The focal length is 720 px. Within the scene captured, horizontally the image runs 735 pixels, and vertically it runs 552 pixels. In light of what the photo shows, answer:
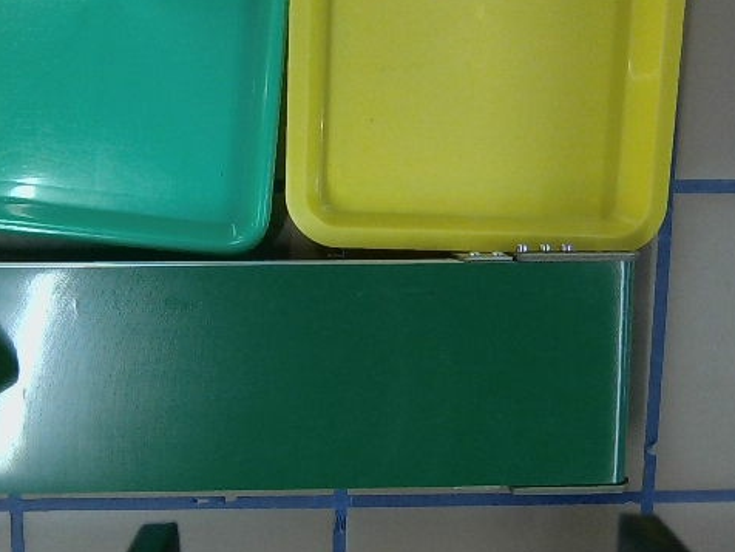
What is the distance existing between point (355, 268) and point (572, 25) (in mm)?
237

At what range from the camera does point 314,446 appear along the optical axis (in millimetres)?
468

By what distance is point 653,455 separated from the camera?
56.3 cm

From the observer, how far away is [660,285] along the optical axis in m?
0.544

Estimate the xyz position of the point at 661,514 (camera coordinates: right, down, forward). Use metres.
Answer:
(0.230, 0.186, 0.571)

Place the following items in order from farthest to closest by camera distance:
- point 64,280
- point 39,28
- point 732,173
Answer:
1. point 732,173
2. point 39,28
3. point 64,280

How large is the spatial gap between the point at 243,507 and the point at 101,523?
109 mm

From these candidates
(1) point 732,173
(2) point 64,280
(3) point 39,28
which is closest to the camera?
(2) point 64,280

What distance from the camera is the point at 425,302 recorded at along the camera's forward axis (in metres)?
0.461

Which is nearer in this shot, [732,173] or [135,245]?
[135,245]

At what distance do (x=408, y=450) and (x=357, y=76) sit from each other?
259 mm

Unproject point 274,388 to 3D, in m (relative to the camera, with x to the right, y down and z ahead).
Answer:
(-0.060, 0.073, 0.461)

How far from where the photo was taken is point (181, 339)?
45.3 cm

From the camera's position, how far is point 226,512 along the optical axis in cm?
54.5

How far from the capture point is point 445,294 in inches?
18.16

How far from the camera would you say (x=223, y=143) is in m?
0.507

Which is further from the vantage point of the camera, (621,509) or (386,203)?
(621,509)

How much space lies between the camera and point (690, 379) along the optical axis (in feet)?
1.826

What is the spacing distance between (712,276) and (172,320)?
39.4 cm

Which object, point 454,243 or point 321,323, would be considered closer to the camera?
point 321,323

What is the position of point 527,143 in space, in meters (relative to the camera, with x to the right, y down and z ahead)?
(0.115, -0.096, 0.522)

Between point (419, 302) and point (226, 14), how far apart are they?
0.240 meters

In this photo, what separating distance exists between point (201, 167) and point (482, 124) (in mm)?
203
